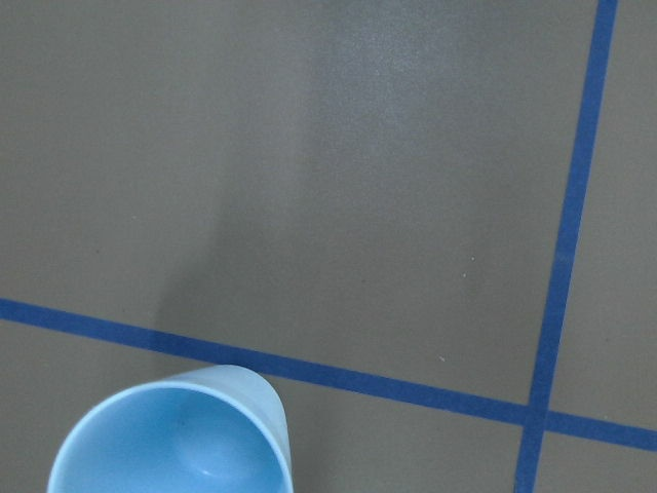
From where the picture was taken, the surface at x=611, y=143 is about 233 mm away.
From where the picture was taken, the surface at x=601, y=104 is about 233 mm away.
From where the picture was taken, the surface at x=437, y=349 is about 229 mm away.
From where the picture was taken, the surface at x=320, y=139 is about 234 mm away.
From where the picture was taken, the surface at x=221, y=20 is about 236 mm away.
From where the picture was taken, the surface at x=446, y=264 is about 231 mm away.
